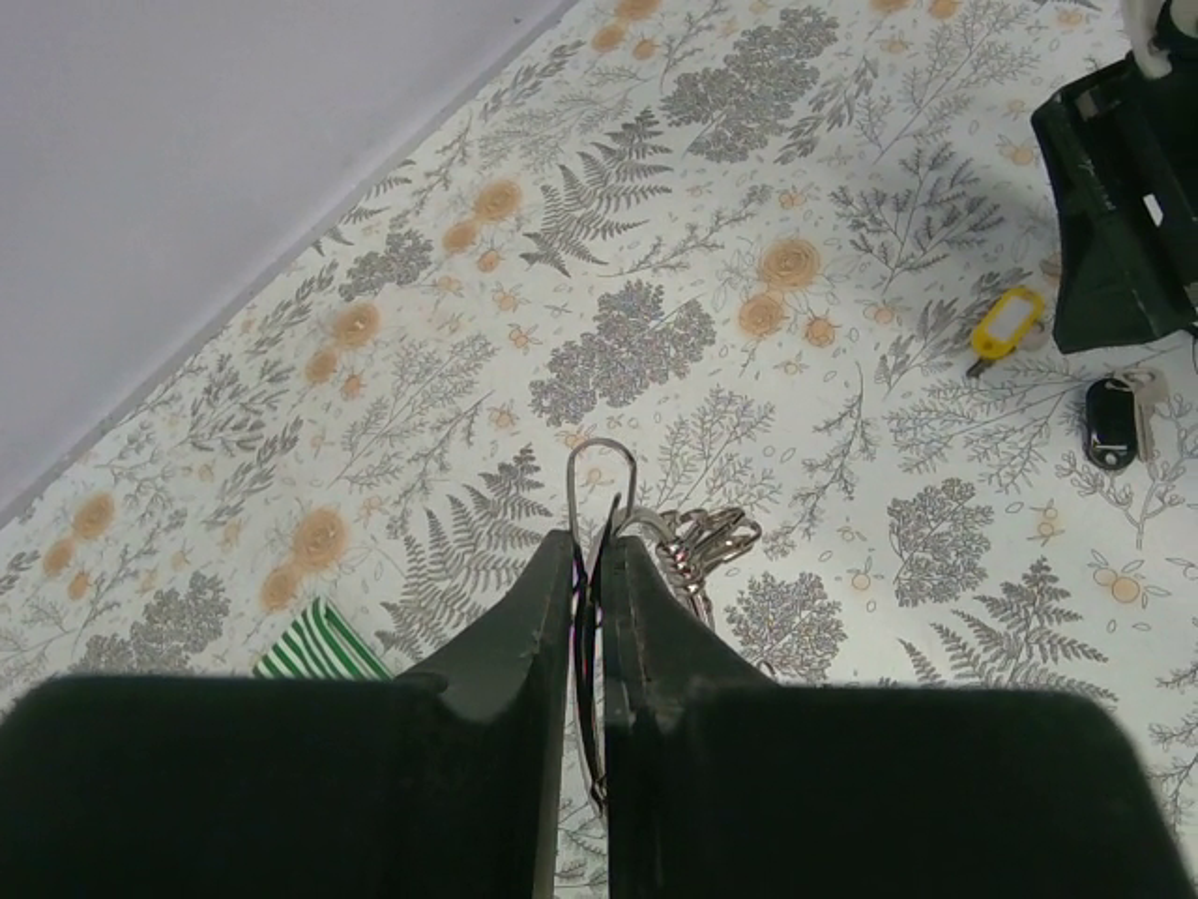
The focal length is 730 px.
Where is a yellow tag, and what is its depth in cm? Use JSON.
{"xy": [1017, 309], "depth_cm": 41.0}
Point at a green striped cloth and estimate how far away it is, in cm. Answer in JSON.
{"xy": [319, 647], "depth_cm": 44.9}
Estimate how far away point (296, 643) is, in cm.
45.6
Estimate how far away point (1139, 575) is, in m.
0.350
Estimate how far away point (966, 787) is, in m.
0.030
